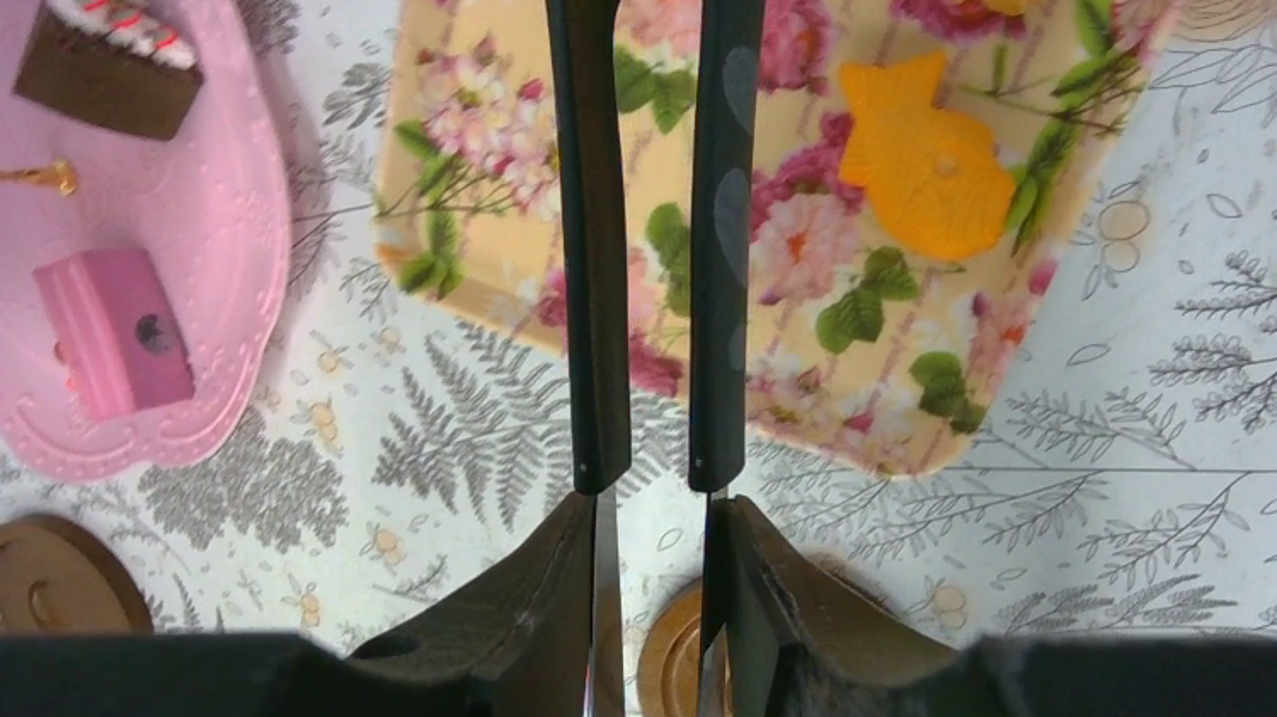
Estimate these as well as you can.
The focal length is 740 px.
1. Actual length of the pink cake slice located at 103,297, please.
6.4 cm.
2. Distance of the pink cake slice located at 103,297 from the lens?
28.6 cm.
